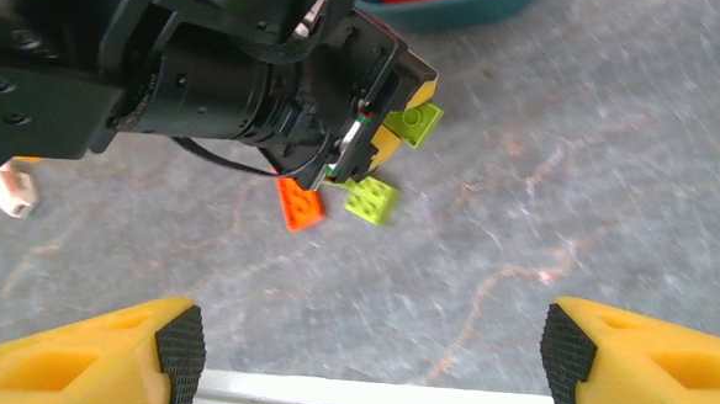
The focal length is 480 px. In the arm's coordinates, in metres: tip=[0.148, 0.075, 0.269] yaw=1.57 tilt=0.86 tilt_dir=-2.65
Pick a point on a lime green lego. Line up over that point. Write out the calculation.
Lime green lego: at (412, 126)
Where the gripper would land: (562, 286)
Offset right in the image ≈ -0.078 m
Offset up in the image ≈ 0.106 m
Image right, in the arm's axes = (cos(yaw), sin(yaw)) = (cos(1.57), sin(1.57)) = (0.001, 1.000)
Image up, in the arm's axes = (-sin(yaw), cos(yaw)) = (-1.000, 0.001)
Move = offset right * image right + offset up * image up = -0.078 * (0.001, 1.000) + 0.106 * (-1.000, 0.001) = (-0.106, -0.078) m
Goal = tip + move = (0.148, 0.075) + (-0.106, -0.078) = (0.042, -0.003) m
Length of the move = sqrt((-0.106)^2 + (-0.078)^2) = 0.132 m
Lined up before moving (within 0.02 m)? 0.132 >= 0.02, so no
